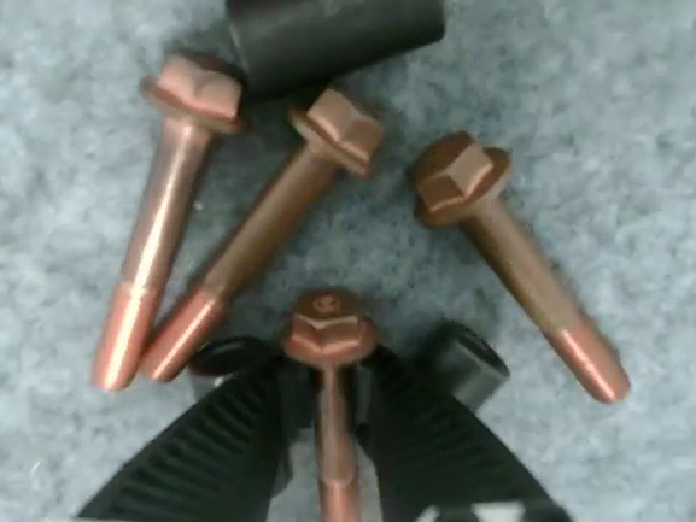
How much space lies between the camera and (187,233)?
0.116 metres

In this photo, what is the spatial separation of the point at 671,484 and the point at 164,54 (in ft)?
0.536

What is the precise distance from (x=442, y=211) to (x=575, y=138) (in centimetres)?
3.5

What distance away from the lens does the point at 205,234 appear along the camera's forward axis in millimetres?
117

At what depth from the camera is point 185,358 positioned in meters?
0.118

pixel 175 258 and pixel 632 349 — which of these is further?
pixel 632 349

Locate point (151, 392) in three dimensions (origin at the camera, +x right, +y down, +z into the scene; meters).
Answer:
(-0.047, 0.032, 0.130)

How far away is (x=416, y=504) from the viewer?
0.270 ft

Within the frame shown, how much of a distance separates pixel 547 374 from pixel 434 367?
0.034 m

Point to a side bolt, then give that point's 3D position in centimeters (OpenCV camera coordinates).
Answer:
(161, 236), at (-3.7, -0.5, 10.6)

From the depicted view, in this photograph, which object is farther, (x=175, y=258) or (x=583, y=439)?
(x=583, y=439)

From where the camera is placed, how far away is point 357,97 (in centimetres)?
10.8

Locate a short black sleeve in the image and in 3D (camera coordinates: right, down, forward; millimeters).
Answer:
(471,361), at (26, 21, 114)

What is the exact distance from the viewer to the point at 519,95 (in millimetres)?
110

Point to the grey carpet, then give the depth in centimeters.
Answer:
(636, 123), 11.3 centimeters

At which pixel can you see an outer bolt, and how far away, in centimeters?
[516, 268], 11.2 centimeters

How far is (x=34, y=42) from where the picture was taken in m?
0.102

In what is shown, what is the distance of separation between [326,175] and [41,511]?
0.393 ft

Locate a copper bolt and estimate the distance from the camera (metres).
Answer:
(328, 339), 0.103 metres

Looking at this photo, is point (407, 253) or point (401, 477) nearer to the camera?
point (401, 477)

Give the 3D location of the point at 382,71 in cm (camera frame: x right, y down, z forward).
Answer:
(0.7, -3.7, 10.7)

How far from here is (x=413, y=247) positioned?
0.394 ft
